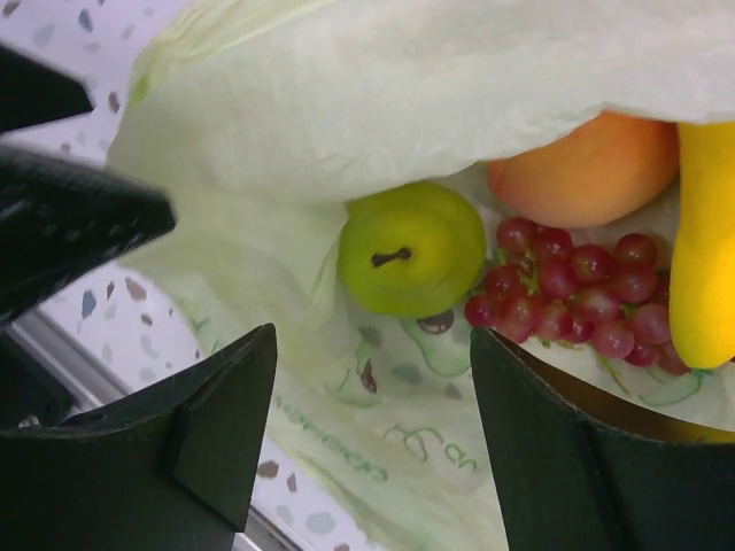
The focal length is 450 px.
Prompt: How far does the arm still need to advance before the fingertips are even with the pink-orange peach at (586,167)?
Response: I'd say 7 centimetres.

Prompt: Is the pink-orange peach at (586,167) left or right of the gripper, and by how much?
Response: Approximately 8 centimetres to the right.

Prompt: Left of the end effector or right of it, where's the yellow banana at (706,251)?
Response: Confirmed: right.

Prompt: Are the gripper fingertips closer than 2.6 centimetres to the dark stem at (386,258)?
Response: no

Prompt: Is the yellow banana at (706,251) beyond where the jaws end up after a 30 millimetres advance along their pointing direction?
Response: no

